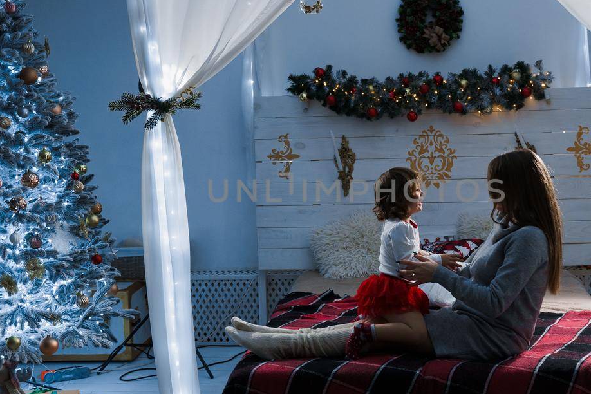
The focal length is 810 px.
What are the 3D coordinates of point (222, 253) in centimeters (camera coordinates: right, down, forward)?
(-46, 35, 517)

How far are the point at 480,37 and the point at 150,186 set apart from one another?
108 inches

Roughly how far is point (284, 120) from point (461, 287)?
2.20 meters

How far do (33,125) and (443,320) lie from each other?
7.18 ft

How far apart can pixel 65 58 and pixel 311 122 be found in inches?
63.8

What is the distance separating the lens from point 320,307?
404cm

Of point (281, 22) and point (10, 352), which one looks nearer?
point (10, 352)

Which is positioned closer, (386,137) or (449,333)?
(449,333)

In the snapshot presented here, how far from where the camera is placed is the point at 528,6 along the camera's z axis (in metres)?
4.84

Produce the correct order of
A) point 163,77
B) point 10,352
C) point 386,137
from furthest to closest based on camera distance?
point 386,137, point 10,352, point 163,77

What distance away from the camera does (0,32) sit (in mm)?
3994

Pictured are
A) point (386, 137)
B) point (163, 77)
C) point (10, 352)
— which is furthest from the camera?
point (386, 137)

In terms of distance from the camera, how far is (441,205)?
480cm

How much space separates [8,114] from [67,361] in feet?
5.21

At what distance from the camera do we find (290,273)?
506 cm

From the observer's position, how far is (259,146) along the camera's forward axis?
494cm

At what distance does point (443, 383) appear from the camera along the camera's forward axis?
293 cm

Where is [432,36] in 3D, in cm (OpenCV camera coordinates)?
(84, -98, 488)

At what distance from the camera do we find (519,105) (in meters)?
4.65

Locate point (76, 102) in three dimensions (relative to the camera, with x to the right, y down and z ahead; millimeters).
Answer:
(-1364, -596, 5188)

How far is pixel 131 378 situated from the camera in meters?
4.49

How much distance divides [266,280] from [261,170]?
0.70m

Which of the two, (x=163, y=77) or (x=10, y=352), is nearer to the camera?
(x=163, y=77)
